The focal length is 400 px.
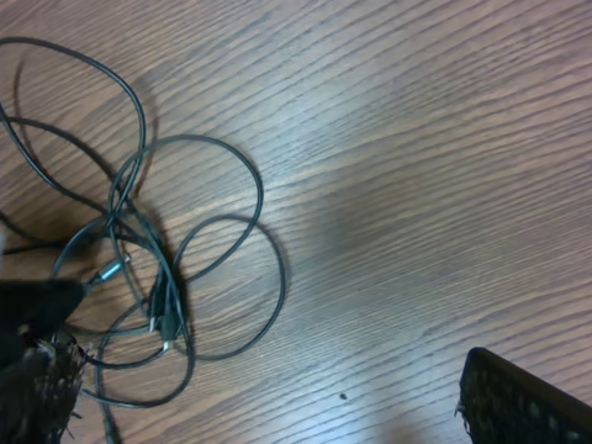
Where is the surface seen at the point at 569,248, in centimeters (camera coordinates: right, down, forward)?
(21.3, 2.1, 32.2)

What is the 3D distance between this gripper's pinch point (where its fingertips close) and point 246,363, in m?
0.280

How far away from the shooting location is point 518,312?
333 millimetres

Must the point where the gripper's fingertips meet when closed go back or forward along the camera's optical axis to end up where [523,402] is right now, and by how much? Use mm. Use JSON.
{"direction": "back", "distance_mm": 20}

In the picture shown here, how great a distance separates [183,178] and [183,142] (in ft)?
0.097

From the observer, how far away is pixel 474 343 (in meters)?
0.339

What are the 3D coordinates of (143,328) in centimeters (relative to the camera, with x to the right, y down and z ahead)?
(-13.8, 9.7, 35.6)

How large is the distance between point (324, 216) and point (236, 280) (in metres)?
0.094

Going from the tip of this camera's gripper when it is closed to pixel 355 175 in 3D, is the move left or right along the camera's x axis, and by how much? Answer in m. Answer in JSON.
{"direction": "right", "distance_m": 0.053}

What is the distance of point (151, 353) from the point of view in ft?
1.183

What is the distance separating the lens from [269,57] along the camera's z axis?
0.312 meters

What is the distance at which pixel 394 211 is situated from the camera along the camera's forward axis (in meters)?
0.326

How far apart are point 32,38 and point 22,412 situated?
1.178ft

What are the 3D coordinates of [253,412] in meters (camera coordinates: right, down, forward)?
(-0.039, 0.174, 0.363)

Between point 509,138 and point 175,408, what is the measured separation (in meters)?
0.368

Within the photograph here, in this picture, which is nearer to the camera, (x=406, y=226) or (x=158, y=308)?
(x=406, y=226)

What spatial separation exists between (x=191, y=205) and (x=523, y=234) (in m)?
0.268

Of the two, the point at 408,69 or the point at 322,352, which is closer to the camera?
the point at 408,69

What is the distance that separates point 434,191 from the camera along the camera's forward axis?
32.1 centimetres

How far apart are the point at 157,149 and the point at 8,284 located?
0.486 ft

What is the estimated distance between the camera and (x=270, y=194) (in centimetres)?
33.0

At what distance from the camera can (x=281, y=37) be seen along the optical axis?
1.016ft

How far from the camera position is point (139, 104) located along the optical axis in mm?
324

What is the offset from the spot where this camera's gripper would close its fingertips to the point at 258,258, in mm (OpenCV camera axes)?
(-27, -4, 244)
